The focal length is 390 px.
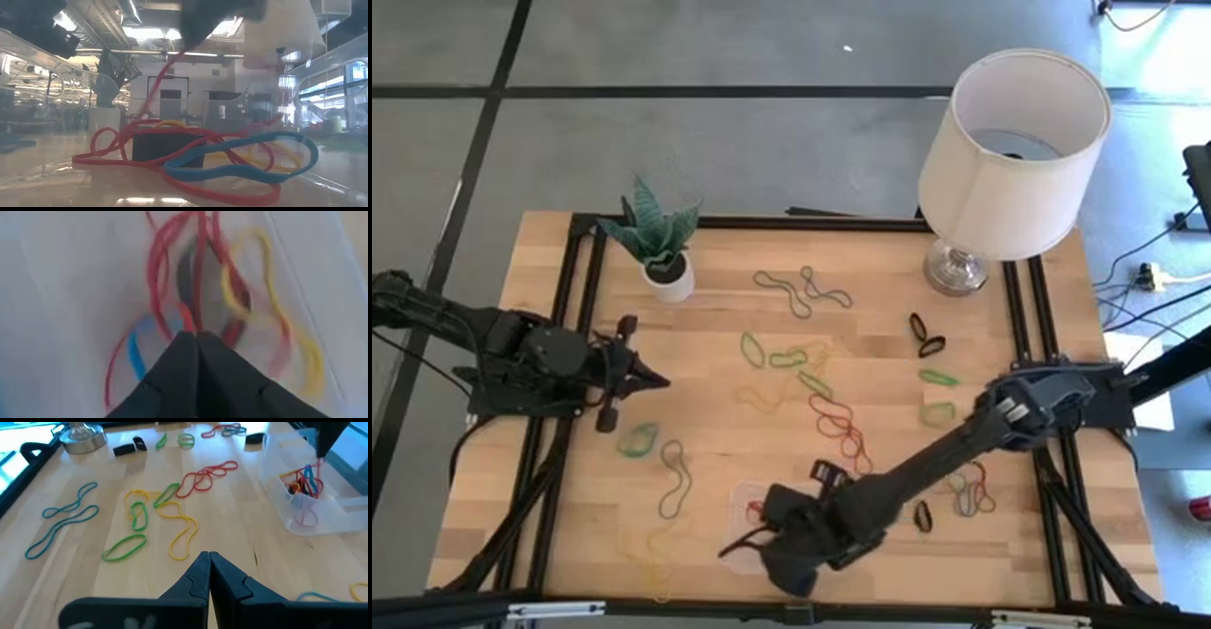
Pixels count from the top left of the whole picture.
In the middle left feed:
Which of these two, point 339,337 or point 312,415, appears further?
point 339,337

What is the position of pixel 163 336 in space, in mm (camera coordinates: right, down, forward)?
(-10, 10, 188)

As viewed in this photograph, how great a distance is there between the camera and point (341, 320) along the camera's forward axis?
0.621ft

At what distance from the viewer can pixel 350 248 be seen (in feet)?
0.611

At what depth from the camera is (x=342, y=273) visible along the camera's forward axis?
187 mm

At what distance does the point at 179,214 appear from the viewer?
7.21 inches

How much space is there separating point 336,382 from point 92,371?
0.383ft

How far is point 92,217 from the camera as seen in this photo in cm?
18.3

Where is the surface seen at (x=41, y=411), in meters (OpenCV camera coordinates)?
(-0.072, 0.048, 0.192)

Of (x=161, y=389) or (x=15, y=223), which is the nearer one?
(x=161, y=389)

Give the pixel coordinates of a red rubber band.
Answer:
[202,230]

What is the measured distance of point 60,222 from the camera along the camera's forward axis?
0.602 feet

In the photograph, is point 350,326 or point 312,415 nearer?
point 312,415

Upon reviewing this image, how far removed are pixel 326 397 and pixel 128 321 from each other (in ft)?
0.331

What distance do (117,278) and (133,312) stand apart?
0.060 feet

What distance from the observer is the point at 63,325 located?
188 mm

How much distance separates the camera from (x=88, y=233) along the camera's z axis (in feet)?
0.603

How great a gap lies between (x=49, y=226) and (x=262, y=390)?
0.148 meters
